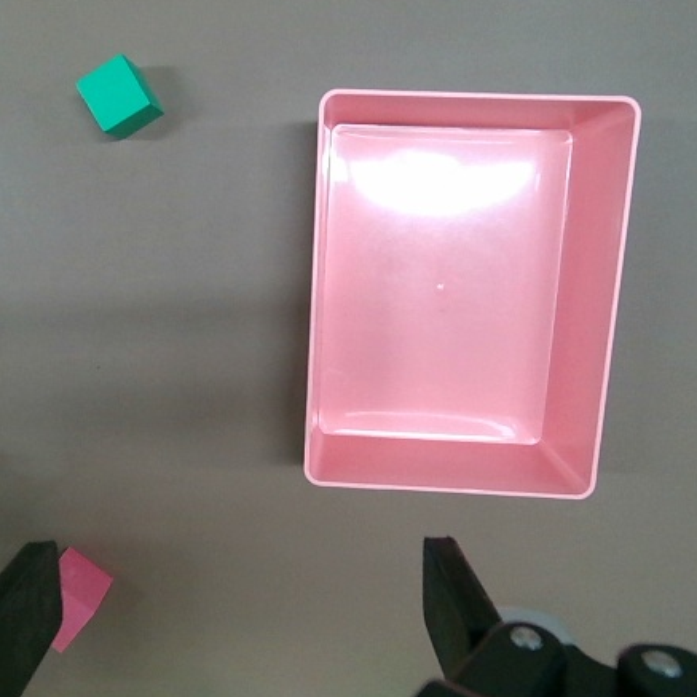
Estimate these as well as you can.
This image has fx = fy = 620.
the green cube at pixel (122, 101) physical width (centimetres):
5.3
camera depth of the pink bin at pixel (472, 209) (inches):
22.6
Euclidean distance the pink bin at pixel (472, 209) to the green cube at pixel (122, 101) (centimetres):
33.0
